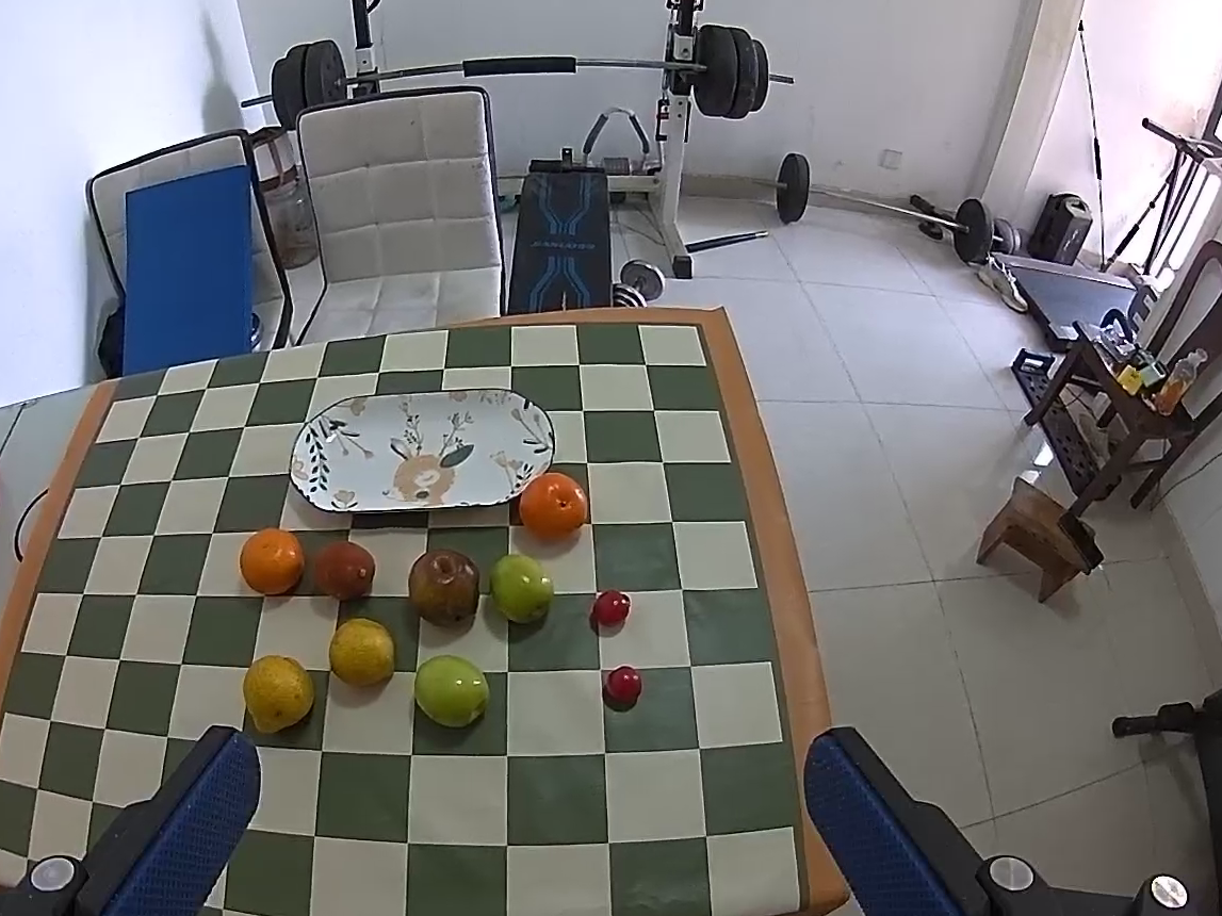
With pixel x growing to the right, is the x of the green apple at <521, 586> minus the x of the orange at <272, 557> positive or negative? Positive
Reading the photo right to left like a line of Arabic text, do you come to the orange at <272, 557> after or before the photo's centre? After
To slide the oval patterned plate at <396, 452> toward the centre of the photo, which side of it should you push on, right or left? Left
